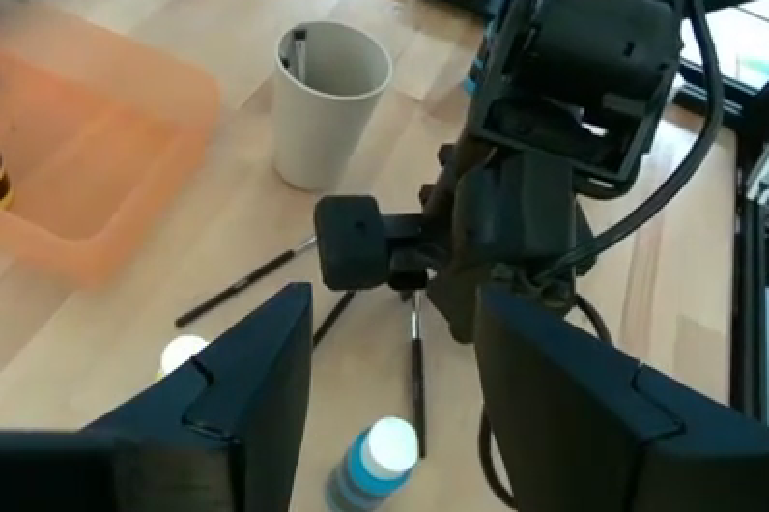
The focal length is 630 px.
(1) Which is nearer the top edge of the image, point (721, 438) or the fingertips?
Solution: The fingertips are nearer the top of the image than point (721, 438).
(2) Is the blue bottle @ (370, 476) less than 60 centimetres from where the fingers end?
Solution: Yes.
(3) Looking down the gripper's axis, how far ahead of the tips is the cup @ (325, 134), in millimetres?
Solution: It's 355 millimetres.
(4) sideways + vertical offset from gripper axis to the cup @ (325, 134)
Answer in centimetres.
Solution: The alignment correction needed for the cup @ (325, 134) in the gripper's frame is 1.8 centimetres to the left and 5.6 centimetres down.
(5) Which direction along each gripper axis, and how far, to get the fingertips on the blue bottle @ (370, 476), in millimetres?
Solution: The TCP reaches the blue bottle @ (370, 476) after a tool-frame translation of 7 millimetres to the right, 185 millimetres down and 155 millimetres forward.
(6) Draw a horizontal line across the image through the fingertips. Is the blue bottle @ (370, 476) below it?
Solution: Yes.
